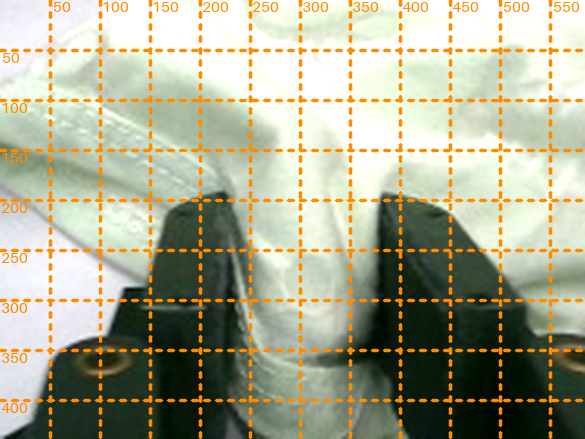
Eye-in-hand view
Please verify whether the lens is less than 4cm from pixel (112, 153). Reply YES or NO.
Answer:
NO
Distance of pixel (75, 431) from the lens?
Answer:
Roughly 5.4cm.
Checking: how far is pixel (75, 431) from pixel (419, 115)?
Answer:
Estimated: 6.7cm.
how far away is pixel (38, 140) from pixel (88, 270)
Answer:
I'd say 2.1cm.
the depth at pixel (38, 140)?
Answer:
That's 9.7cm.
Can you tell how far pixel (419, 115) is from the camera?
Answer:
10.1cm.
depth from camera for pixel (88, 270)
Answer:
Pixel (88, 270) sits about 9.8cm away.
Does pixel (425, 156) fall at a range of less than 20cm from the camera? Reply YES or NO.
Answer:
YES
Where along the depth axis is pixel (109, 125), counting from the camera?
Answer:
About 9.6cm from the camera.
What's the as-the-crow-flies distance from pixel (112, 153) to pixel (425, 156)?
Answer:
I'd say 4.5cm.
